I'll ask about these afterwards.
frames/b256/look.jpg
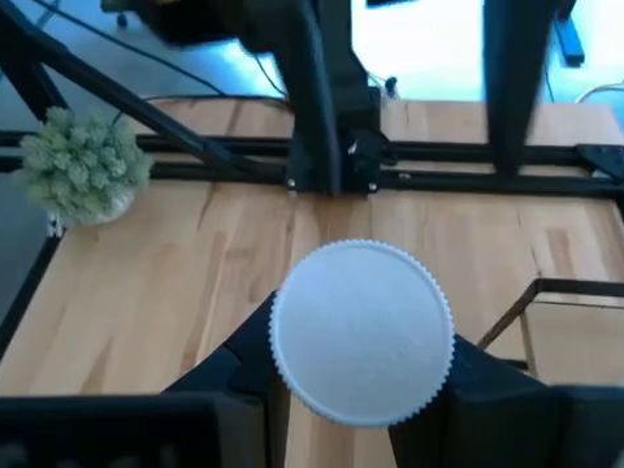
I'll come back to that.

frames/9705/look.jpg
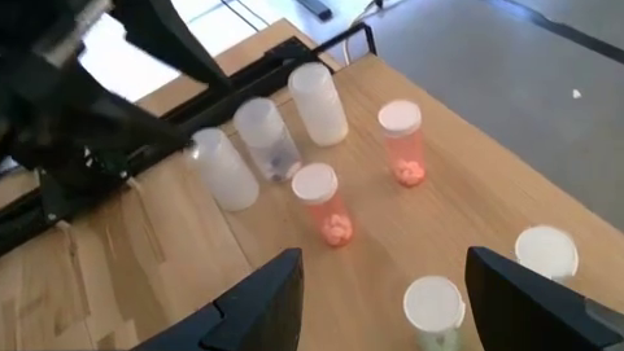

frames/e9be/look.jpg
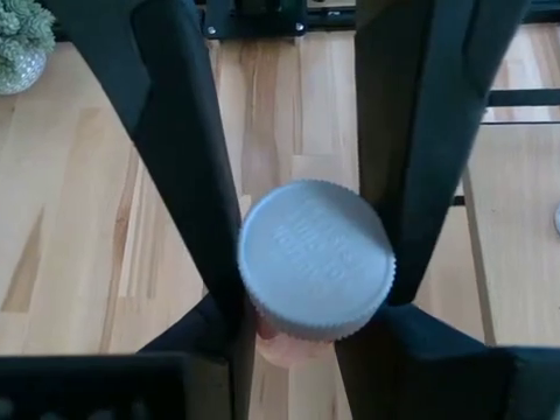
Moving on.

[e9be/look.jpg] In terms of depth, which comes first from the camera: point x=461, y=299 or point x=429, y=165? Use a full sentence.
In the depth comparison of point x=461, y=299 and point x=429, y=165, the closer one is point x=429, y=165.
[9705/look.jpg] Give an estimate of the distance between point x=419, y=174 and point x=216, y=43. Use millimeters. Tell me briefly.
Point x=419, y=174 and point x=216, y=43 are 2463 mm apart.
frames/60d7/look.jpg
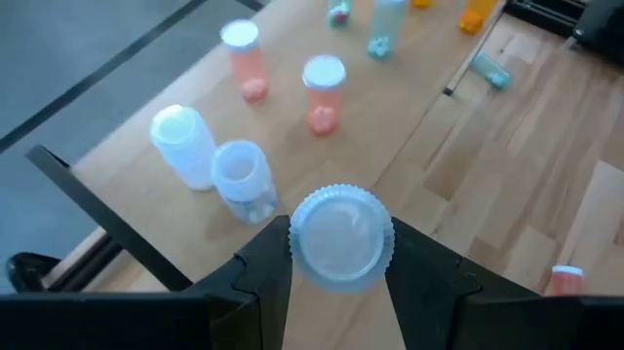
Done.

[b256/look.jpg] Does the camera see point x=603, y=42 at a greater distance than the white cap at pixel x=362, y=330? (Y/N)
Y
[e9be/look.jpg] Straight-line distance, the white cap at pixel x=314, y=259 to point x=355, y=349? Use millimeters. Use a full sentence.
As the crow flies, the white cap at pixel x=314, y=259 to point x=355, y=349 is 28 mm.
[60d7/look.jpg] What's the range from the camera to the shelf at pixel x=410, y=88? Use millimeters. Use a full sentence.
The distance from the camera to the shelf at pixel x=410, y=88 is 273 mm.
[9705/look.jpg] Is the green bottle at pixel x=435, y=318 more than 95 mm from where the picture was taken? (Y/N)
Y
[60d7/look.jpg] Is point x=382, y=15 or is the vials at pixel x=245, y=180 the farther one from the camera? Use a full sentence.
Of the two, point x=382, y=15 and the vials at pixel x=245, y=180, the farther is point x=382, y=15.
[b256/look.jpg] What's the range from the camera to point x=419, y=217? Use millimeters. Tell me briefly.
Point x=419, y=217 is at a depth of 551 mm.
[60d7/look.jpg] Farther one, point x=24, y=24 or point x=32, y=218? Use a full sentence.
Of point x=24, y=24 and point x=32, y=218, the more remote from the camera is point x=24, y=24.
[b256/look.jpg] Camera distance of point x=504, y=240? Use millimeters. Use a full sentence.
The distance from the camera to point x=504, y=240 comes out to 528 mm.
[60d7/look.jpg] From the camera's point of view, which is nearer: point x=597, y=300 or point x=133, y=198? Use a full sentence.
The nearer to the camera, of point x=597, y=300 and point x=133, y=198, is point x=597, y=300.
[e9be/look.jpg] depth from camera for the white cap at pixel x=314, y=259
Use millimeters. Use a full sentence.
The distance from the camera to the white cap at pixel x=314, y=259 is 65 mm.
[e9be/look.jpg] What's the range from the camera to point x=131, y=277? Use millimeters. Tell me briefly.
The distance between the lens and point x=131, y=277 is 381 mm.
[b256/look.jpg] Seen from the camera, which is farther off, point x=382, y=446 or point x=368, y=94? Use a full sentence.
Given point x=382, y=446 and point x=368, y=94, the farther one from the lens is point x=368, y=94.
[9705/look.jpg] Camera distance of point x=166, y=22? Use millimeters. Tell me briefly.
Looking through the camera, point x=166, y=22 is about 263 mm away.
